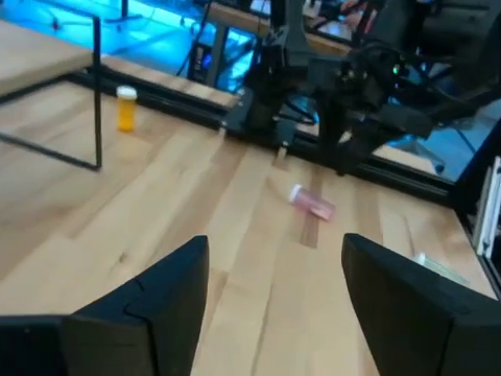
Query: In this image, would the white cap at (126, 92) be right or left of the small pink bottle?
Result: Left
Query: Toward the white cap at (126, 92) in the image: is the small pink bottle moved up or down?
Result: Up
